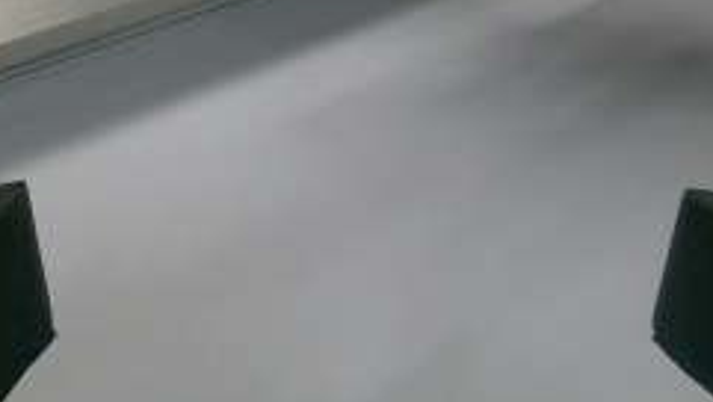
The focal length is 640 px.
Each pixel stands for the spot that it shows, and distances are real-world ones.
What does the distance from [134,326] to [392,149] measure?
0.104 meters

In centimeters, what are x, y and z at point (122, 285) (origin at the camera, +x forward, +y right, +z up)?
(16.8, -6.3, -2.3)

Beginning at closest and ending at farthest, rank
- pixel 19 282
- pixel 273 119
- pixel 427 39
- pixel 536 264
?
pixel 19 282
pixel 536 264
pixel 273 119
pixel 427 39

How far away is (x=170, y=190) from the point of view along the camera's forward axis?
194 millimetres

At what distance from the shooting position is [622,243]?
202mm

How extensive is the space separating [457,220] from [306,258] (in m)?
0.050

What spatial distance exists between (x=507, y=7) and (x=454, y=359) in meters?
0.187

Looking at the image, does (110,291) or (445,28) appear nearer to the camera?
(110,291)

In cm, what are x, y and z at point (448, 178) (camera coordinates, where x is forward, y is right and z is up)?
(21.3, 2.9, 0.7)

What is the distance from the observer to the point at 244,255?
180 millimetres

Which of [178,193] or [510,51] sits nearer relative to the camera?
[178,193]

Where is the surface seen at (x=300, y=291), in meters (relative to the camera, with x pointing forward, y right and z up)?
(0.174, -0.016, -0.025)

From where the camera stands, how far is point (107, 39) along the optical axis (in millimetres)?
237

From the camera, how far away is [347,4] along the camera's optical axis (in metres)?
0.282

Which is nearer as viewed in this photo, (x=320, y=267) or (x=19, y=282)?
(x=19, y=282)

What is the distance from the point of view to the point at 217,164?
0.205 meters

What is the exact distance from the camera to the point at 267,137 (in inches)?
8.51

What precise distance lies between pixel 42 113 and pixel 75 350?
96mm

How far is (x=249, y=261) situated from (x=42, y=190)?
0.069 m

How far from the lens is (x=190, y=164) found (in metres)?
0.203

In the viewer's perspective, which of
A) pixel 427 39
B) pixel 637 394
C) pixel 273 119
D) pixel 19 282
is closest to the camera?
pixel 19 282

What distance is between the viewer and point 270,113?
0.739 ft

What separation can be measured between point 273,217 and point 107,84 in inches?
3.40
